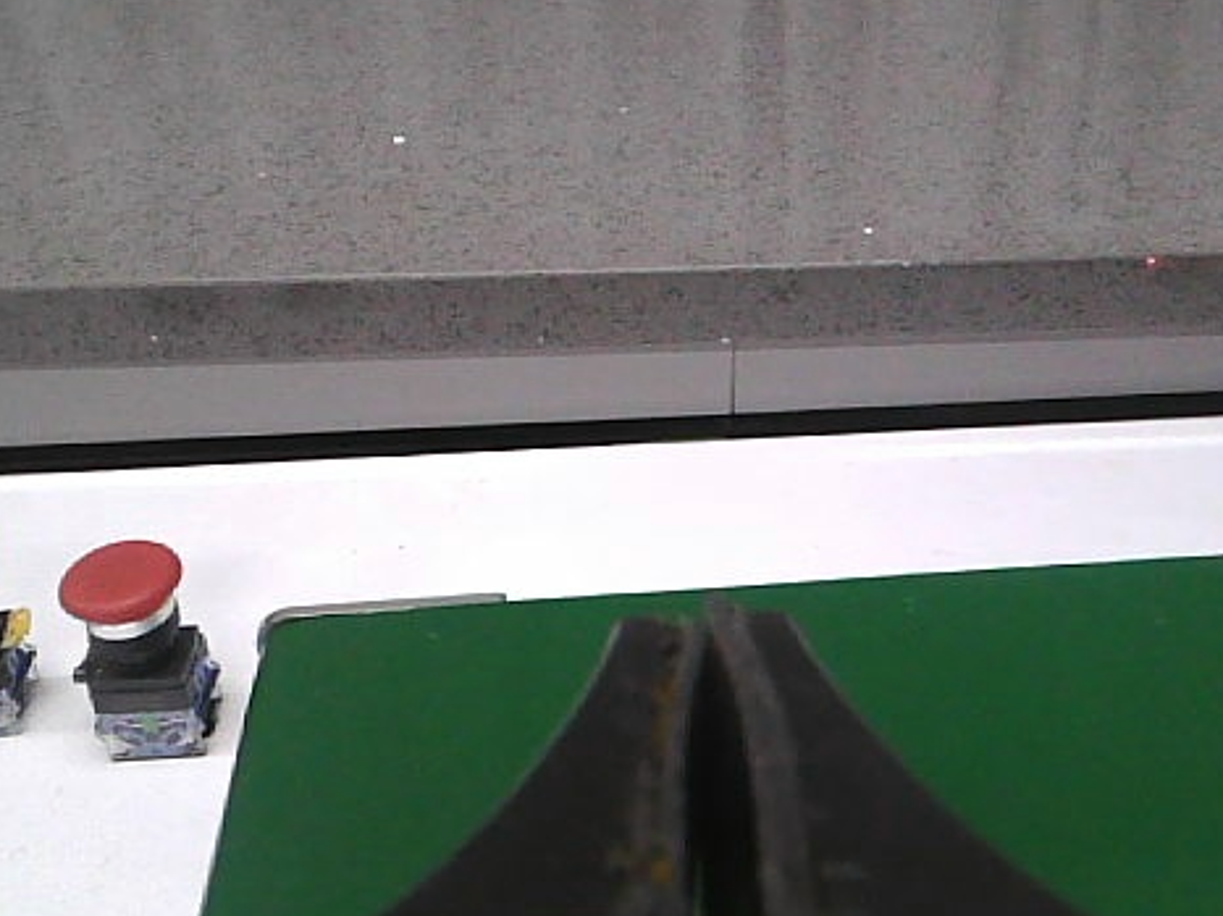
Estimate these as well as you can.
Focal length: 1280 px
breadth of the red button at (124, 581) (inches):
1.5
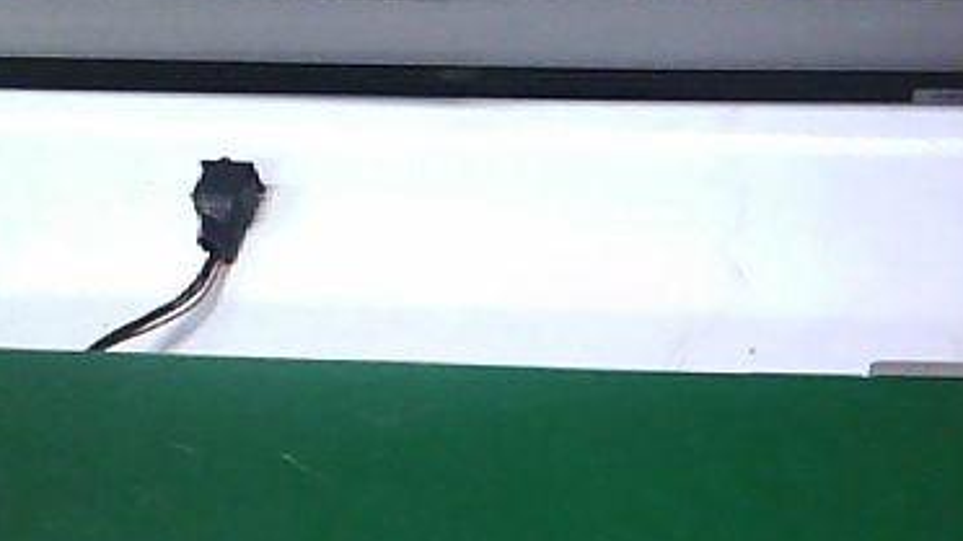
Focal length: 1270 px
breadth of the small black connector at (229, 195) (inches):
0.9
